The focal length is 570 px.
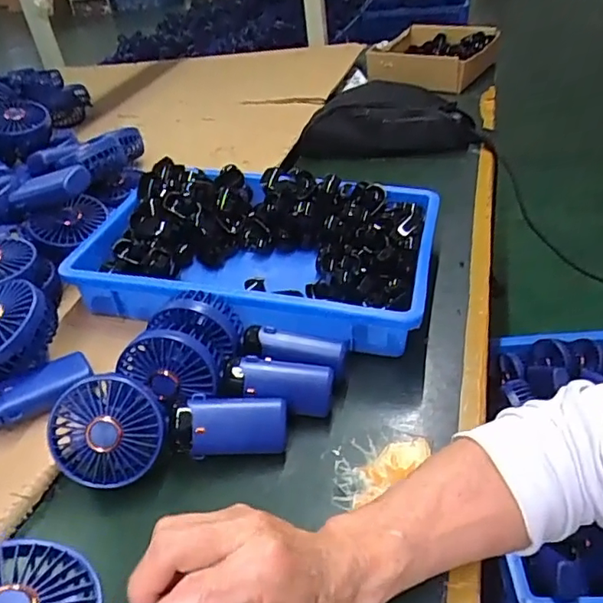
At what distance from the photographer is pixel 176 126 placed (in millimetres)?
1092

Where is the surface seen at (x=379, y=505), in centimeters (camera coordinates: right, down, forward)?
(5.2, 13.4, 37.3)

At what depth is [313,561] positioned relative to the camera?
0.307 meters

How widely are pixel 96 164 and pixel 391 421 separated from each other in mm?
490

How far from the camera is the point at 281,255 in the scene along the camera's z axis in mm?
673

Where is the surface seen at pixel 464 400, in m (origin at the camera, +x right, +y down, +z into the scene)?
(0.147, 0.089, 0.508)

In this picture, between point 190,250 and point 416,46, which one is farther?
point 416,46

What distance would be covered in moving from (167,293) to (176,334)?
0.092 meters

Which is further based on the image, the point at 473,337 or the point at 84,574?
the point at 473,337

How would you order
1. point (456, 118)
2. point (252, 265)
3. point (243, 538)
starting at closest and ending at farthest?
point (243, 538) → point (252, 265) → point (456, 118)

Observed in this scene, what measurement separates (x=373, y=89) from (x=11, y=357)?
689 mm

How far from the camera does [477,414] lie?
19.43 inches

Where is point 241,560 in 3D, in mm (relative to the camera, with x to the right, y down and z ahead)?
(-30, 130, 284)

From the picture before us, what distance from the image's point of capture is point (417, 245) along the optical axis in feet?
1.901

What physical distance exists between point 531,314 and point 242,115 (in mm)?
1317

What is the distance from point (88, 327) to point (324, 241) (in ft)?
0.917

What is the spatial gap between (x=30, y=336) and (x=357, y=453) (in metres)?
0.297

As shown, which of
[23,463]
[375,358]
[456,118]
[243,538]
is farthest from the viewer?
[456,118]

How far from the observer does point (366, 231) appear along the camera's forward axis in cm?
61.8

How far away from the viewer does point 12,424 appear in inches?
19.46

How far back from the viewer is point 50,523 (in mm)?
451

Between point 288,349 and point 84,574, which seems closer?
point 84,574

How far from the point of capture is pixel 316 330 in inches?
21.21
